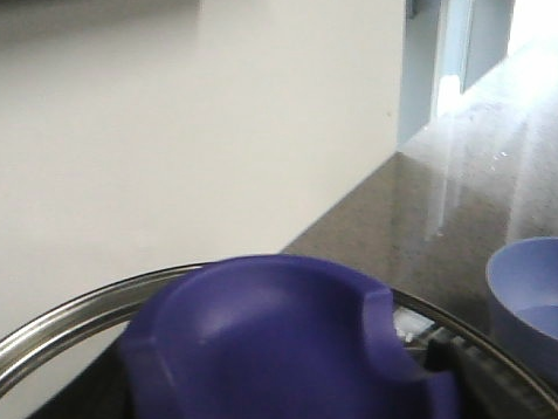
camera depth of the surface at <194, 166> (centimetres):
45.1
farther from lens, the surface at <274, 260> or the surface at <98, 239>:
surface at <98, 239>
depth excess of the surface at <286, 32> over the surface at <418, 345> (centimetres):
33.1
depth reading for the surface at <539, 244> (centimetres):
51.0
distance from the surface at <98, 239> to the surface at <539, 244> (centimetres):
37.2
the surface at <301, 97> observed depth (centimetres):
56.2
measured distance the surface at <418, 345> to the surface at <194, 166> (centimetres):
30.0
